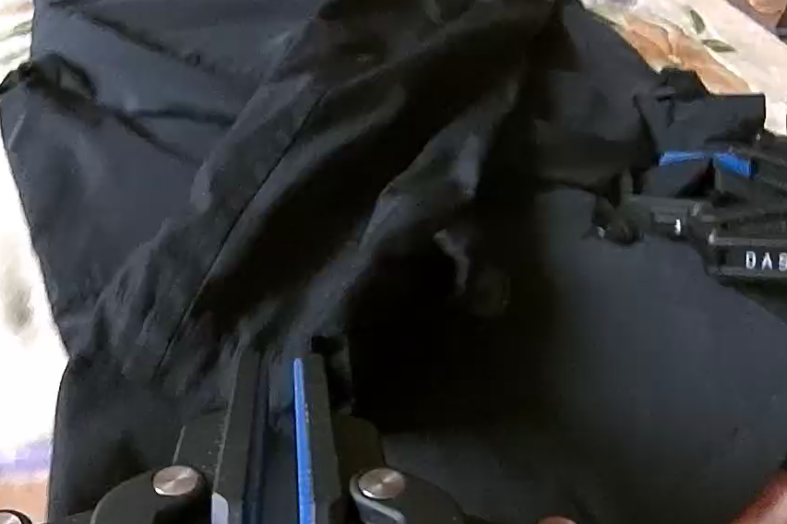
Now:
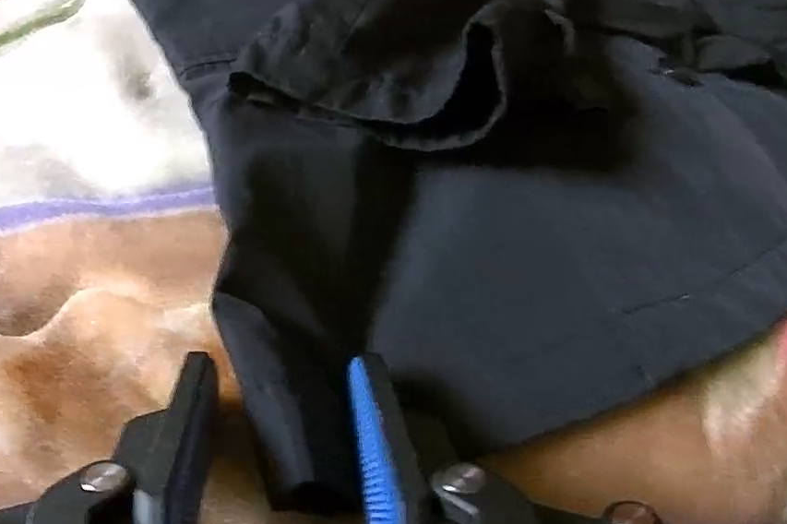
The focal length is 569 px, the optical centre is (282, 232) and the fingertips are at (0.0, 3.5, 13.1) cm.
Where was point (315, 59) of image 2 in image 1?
[160, 328]
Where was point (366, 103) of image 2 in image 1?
[215, 379]
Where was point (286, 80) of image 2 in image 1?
[128, 361]
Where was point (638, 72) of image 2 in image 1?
[568, 240]
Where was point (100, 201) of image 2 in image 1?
out of view
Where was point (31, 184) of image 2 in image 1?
out of view
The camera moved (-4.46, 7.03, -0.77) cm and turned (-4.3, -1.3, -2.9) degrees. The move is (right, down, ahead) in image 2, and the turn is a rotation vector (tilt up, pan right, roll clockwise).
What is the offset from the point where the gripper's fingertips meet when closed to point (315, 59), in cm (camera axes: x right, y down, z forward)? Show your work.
Match in image 1: (160, 328)
Lens distortion: small
Corrected for the turn = (160, 328) rotated by (4.3, 1.3, 2.9) degrees = (171, 278)
Shift in y = 278 - 59 = 219 px
Pixels from centre = 278 - 232 = 46 px
Depth = (focal length × move down - pixels from centre × move ahead) / shift = (569 × 7.03 - 46 × (-0.77)) / 219 = (4000.07 - (-35.42)) / 219 = 4035.49 / 219 = 18.4 cm
Right of the camera ≈ 1.1 cm
Down from the camera ≈ -5.8 cm
Offset = (right, down, depth) - fingertips = (1.1, -5.8, 18.4) - (0.0, 3.5, 13.1) = (1.1, -9.3, 5.3) cm
Is that point where the fingertips would close? no
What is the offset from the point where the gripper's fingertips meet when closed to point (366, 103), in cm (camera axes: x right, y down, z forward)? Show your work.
Match in image 1: (215, 379)
Lens distortion: small
Corrected for the turn = (215, 379) rotated by (4.3, 1.3, 2.9) degrees = (223, 331)
Shift in y = 331 - 103 = 228 px
Pixels from centre = 331 - 232 = 99 px
Depth = (focal length × move down - pixels from centre × move ahead) / shift = (569 × 7.03 - 99 × (-0.77)) / 228 = (4000.07 - (-76.23)) / 228 = 4076.3 / 228 = 17.9 cm
Right of the camera = (x - centre x) × depth / focal length = (366 - 282) × 17.9 / 569 = 2.6 cm
Down from the camera = (y - centre y) × depth / focal length = (103 - 232) × 17.9 / 569 = -4.1 cm
Offset = (right, down, depth) - fingertips = (2.6, -4.1, 17.9) - (0.0, 3.5, 13.1) = (2.6, -7.6, 4.8) cm
Is that point where the fingertips would close? no
